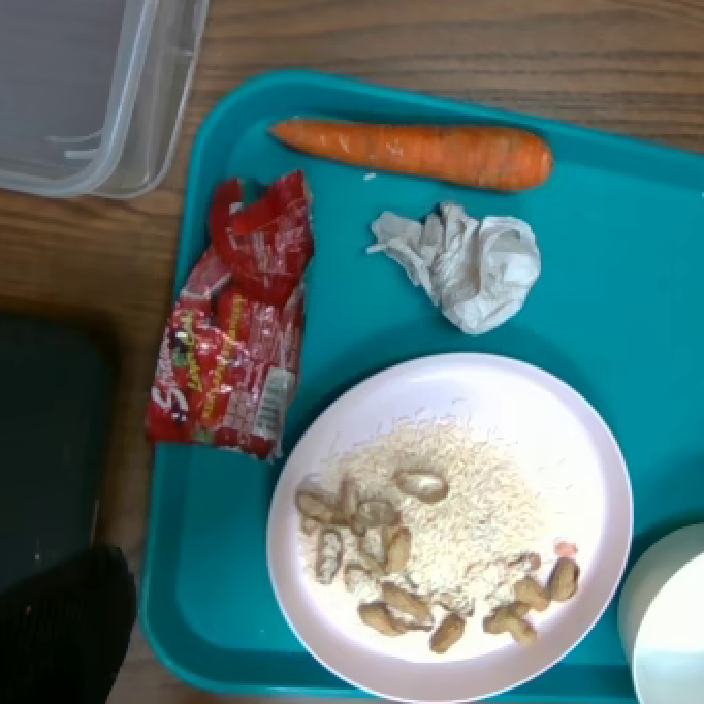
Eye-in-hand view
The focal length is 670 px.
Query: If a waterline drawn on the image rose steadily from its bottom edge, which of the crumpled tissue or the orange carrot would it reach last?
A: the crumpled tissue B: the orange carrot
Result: B
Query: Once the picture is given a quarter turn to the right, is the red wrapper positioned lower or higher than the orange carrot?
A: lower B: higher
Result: B
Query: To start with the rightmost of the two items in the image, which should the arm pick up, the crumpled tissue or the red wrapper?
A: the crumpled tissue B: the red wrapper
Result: A
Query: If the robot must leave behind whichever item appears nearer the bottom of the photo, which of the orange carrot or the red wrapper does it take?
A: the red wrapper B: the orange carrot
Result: B
